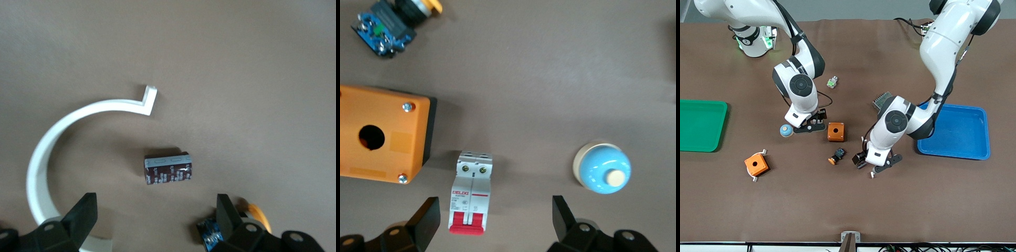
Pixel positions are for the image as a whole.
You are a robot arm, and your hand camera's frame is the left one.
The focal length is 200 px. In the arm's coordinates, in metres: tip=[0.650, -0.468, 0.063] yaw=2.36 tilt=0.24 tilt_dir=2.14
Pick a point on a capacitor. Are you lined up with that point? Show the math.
Capacitor: at (168, 169)
Where the gripper would land: (149, 186)
Error right in the picture ≈ 0.017 m
Error up in the picture ≈ 0.017 m
Picture right, in the arm's axes = (cos(yaw), sin(yaw)) = (cos(2.36), sin(2.36)) = (-0.710, 0.704)
Picture up, in the arm's axes = (-sin(yaw), cos(yaw)) = (-0.704, -0.710)
Move = error right · picture right + error up · picture up = 0.017 · (-0.710, 0.704) + 0.017 · (-0.704, -0.710) = (-0.024, 0.000) m
Target = tip + move = (0.650, -0.468) + (-0.024, 0.000) = (0.626, -0.468) m
Distance to move = √((-0.024)² + 0.000²) = 0.024 m
Lined up (within 0.02 m)? 0.024 ≥ 0.02, so no
